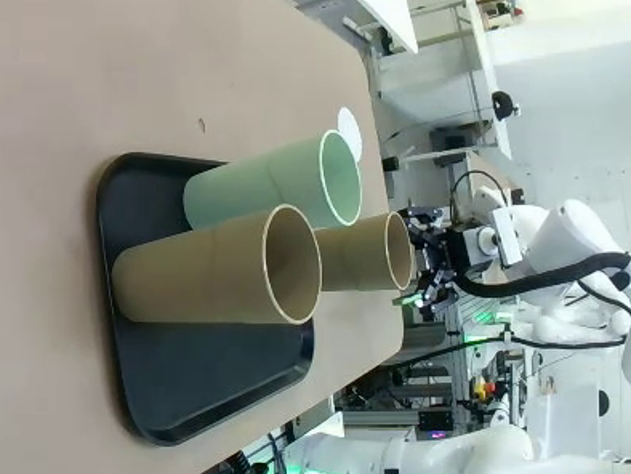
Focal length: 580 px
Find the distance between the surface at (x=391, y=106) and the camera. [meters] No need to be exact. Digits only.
4.43
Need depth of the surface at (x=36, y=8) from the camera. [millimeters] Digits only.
420
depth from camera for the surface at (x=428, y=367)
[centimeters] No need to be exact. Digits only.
269
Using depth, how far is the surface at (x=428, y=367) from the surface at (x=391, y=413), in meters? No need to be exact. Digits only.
0.32
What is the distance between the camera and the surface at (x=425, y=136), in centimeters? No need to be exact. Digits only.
497
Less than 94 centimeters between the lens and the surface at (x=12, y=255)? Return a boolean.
true
